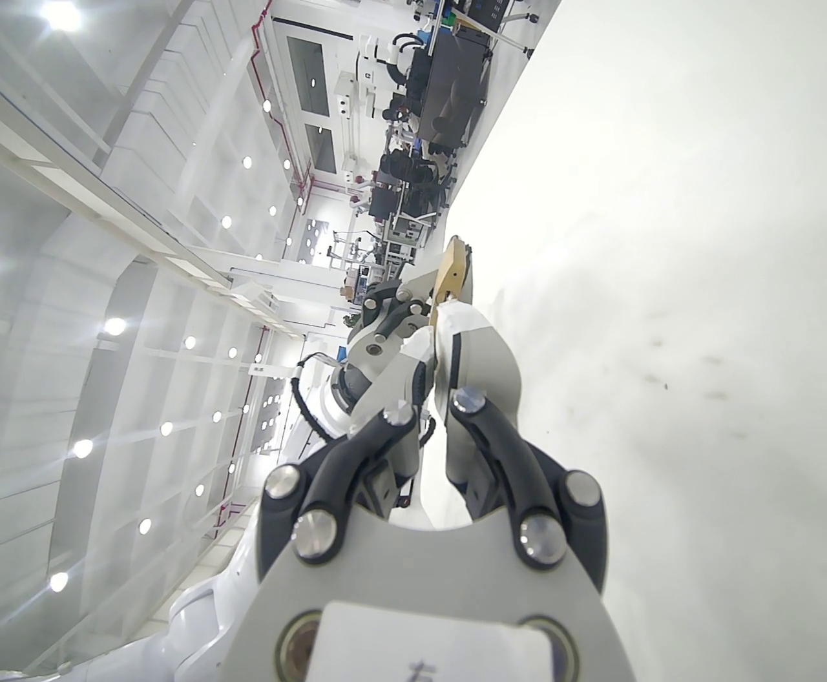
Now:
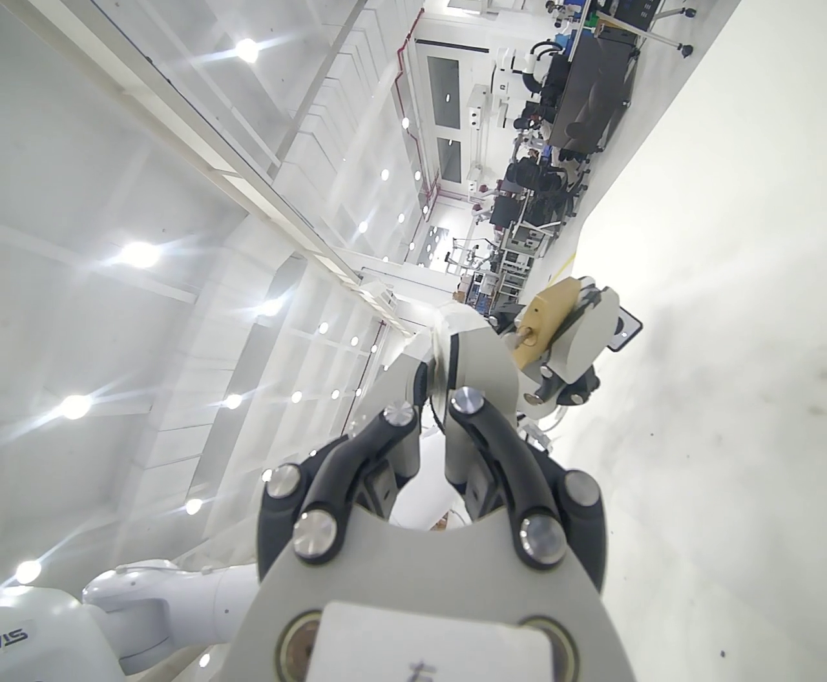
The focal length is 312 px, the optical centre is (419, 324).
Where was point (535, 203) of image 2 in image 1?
[411, 195]
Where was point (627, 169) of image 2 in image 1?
[477, 157]
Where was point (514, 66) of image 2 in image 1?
[377, 55]
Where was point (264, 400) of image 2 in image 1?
[124, 438]
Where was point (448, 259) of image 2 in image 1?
[331, 254]
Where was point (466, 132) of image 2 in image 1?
[336, 120]
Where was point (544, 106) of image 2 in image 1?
[411, 99]
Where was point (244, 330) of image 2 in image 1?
[82, 359]
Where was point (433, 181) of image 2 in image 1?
[305, 171]
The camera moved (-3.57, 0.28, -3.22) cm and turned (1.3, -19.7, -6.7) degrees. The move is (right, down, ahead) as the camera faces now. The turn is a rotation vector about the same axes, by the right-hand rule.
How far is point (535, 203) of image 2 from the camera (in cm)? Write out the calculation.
Same point in image 1: (411, 195)
Lens distortion: small
With the camera's turn undone = (411, 195) rotated by (-1.3, 19.7, 6.7) degrees = (537, 202)
Parallax in x = 537 − 535 = 2 px, too small to triangulate
Estimated depth ≈ 427.4 cm
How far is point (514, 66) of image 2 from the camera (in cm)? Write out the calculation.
Same point in image 1: (377, 55)
Lens distortion: too large to triangulate
Estimated depth ≈ 287.4 cm
